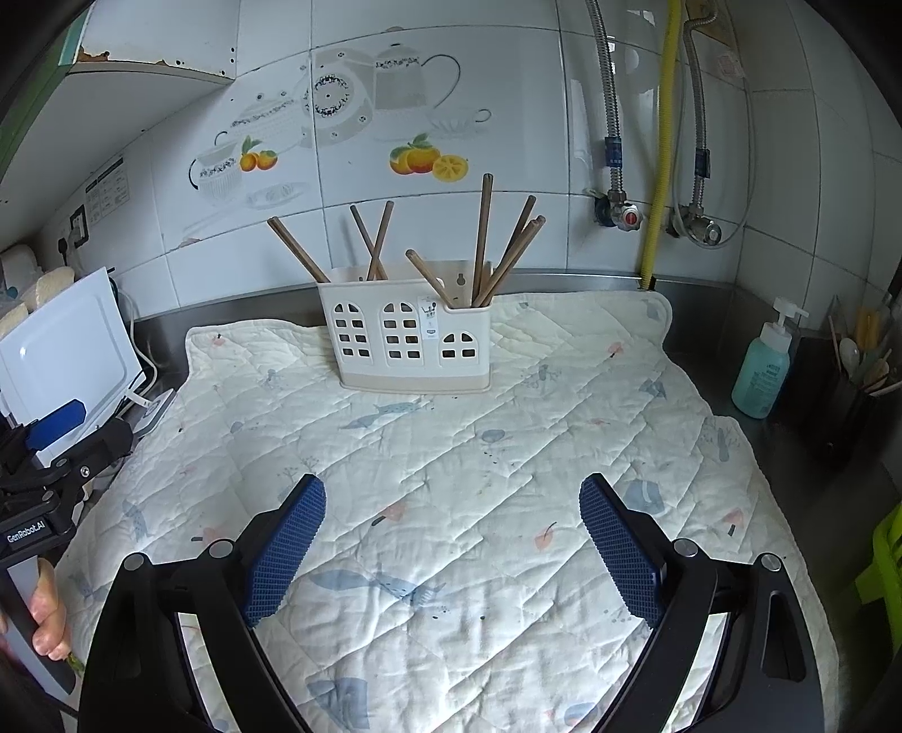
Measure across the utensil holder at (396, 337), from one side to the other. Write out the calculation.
Real span ≈ 15.8 cm
Opposite edges: (403, 261), (406, 393)
Span in the image = √((406 - 403)² + (393 - 261)²) = 132 px
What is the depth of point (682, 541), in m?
0.066
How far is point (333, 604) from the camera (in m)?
0.202
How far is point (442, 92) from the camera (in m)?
0.320
